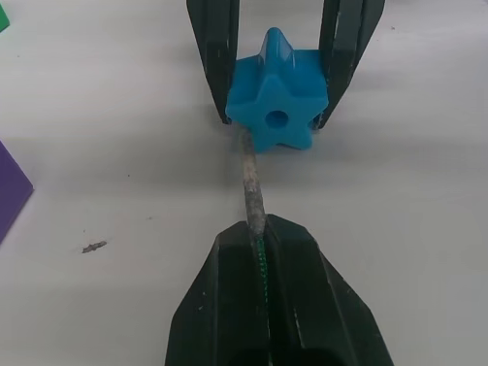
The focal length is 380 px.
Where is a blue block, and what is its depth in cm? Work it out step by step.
Position in the image: (277, 92)
Edge pixels: (234, 76), (321, 112)
Apparent size = sqrt((321 - 234)**2 + (112 - 76)**2) = 94 px
Physical size ~ 3.2 cm
Distance from the camera = focal length * physical size / apparent size = 380 * 3.2 / 94 = 12.9 cm
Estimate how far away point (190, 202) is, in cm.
12.4
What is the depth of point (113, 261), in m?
0.11
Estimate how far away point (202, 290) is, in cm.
7.2
